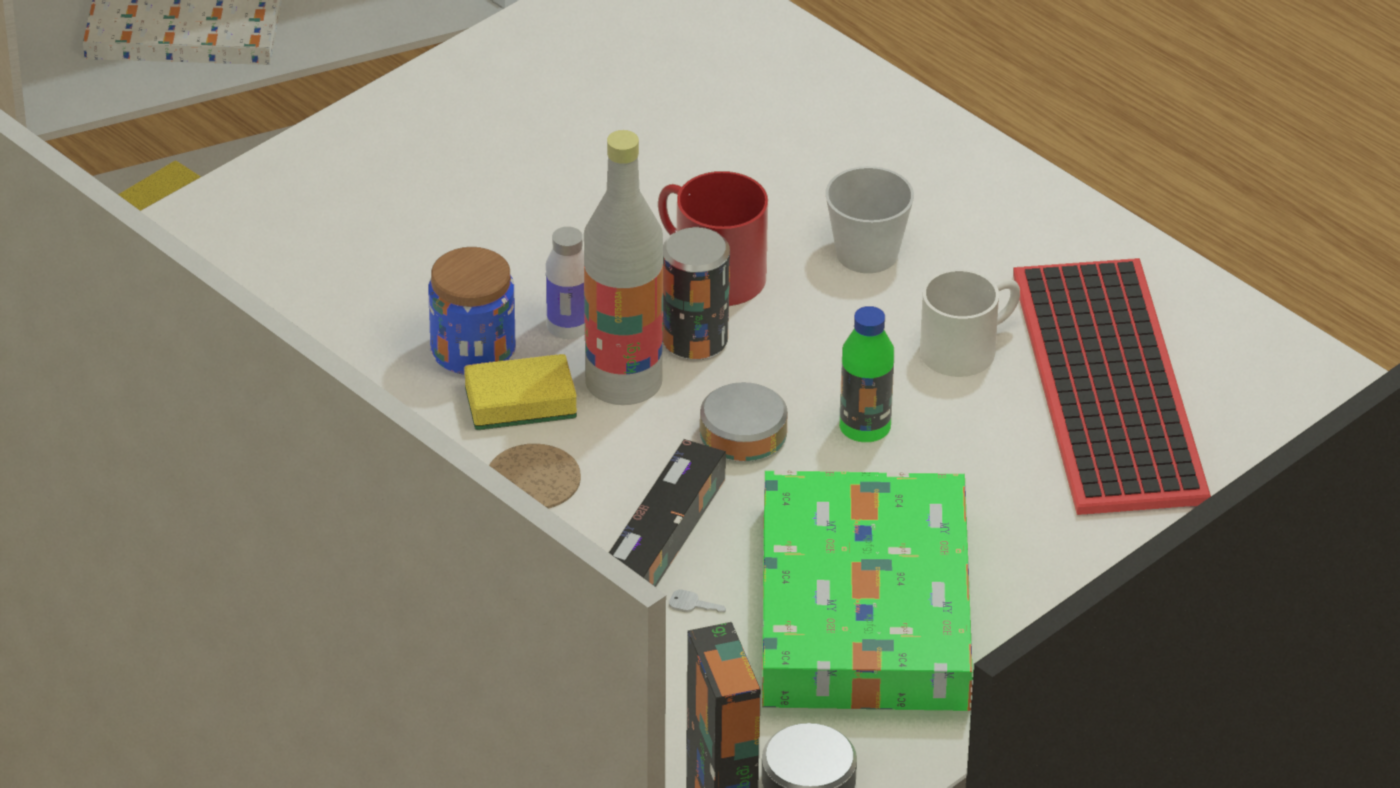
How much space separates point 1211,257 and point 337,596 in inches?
80.46

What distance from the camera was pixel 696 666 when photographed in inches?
158.81

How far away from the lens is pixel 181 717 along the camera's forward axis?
172.80 inches

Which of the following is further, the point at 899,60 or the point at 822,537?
the point at 899,60

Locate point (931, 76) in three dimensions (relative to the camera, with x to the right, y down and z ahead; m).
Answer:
(0.302, -0.414, 6.086)

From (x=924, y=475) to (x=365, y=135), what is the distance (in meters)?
0.807

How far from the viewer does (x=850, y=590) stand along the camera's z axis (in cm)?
430.1

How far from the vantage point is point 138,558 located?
14.096 ft

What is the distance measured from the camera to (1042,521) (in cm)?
444.9

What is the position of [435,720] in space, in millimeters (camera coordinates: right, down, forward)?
(-227, 280, 4011)

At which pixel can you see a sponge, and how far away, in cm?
[520,392], 453.6 cm

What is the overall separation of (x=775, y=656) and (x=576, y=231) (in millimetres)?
564

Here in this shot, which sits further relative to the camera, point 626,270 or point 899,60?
point 899,60

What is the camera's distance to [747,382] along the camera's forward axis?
14.902ft

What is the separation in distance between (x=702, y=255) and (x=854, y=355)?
194 mm

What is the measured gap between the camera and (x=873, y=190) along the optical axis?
473.7cm

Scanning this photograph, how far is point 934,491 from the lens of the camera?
14.445ft

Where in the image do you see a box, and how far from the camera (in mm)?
(671, 510), 4399 mm

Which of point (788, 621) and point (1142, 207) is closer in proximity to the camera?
point (788, 621)
